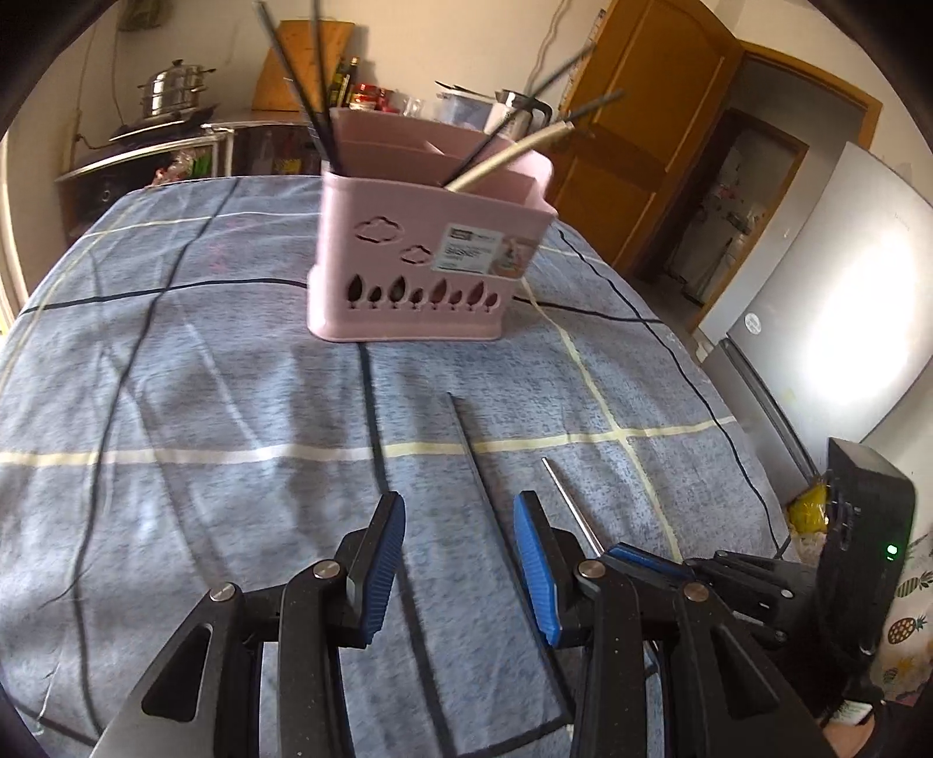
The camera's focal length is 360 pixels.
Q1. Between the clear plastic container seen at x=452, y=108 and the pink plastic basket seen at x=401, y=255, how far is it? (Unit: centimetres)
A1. 133.8 cm

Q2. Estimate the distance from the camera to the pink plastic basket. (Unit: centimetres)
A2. 19.9 cm

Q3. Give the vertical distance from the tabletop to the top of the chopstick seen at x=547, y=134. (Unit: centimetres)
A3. 16.5 cm

